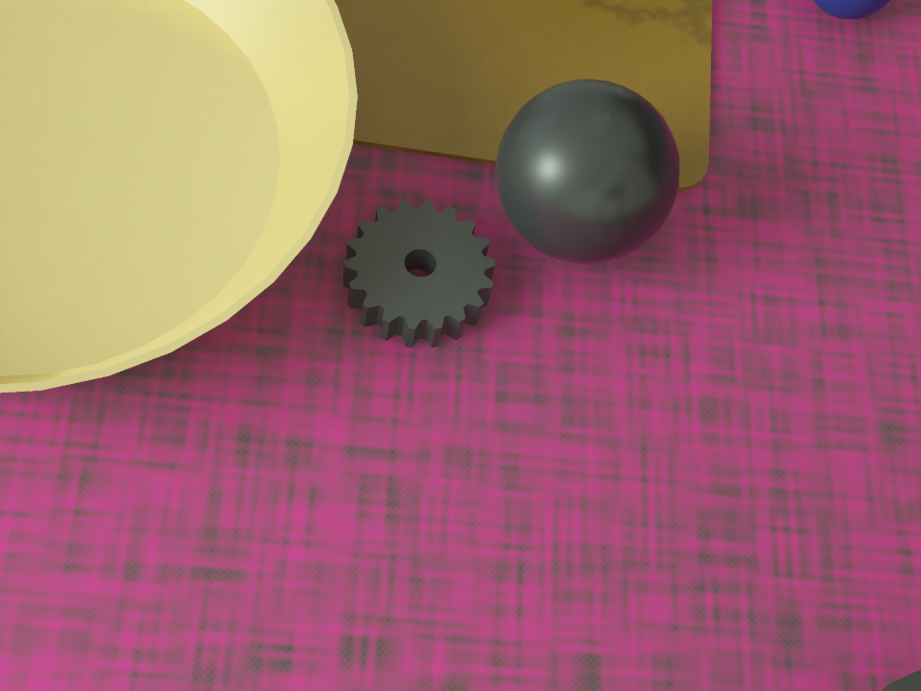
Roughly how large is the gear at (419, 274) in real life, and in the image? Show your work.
Real size ≈ 5.4 cm
Edges: (343, 274), (492, 274)
Size in the image = 492 − 343 = 149 px
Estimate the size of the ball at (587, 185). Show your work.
Real size ≈ 6.5 cm
Edges: (587, 79), (587, 263)
Size in the image = 263 − 79 = 184 px
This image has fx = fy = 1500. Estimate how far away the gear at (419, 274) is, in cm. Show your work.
Depth = focal length × real size / size in the image = 1500 × 5.4 / 149 = 54.4 cm
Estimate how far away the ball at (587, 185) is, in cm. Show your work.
Depth = focal length × real size / size in the image = 1500 × 6.5 / 184 = 53.0 cm
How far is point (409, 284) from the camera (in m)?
0.54
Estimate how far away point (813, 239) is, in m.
0.59
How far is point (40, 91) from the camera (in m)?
0.57
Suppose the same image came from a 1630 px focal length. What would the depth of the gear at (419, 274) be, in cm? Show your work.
Depth = focal length × real size / size in the image = 1630 × 5.4 / 149 = 59.1 cm
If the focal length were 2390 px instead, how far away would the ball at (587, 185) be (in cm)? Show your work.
Depth = focal length × real size / size in the image = 2390 × 6.5 / 184 = 84.4 cm
